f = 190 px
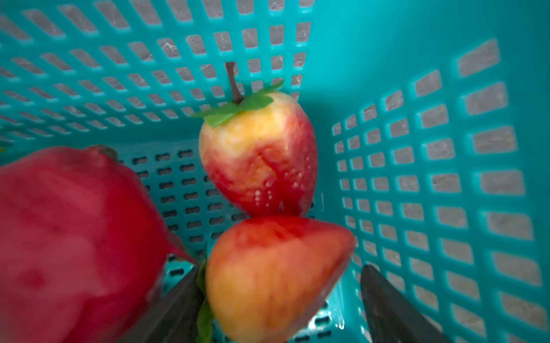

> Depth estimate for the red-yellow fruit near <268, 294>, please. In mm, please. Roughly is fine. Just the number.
71
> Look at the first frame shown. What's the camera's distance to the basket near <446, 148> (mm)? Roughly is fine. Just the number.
62
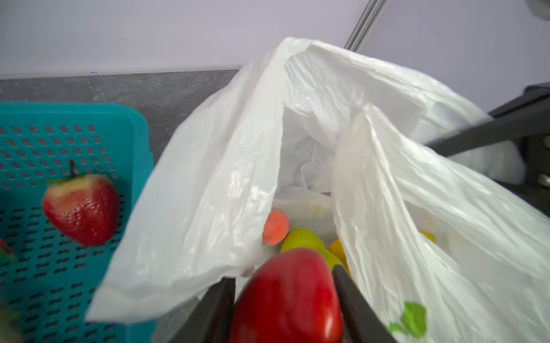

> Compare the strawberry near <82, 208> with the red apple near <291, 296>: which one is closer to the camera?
red apple
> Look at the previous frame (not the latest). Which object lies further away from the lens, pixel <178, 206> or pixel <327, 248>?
pixel <178, 206>
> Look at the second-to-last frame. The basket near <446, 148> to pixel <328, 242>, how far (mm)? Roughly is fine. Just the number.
53
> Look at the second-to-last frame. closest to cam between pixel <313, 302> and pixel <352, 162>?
pixel <313, 302>
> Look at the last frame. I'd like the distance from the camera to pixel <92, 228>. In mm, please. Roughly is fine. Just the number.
208
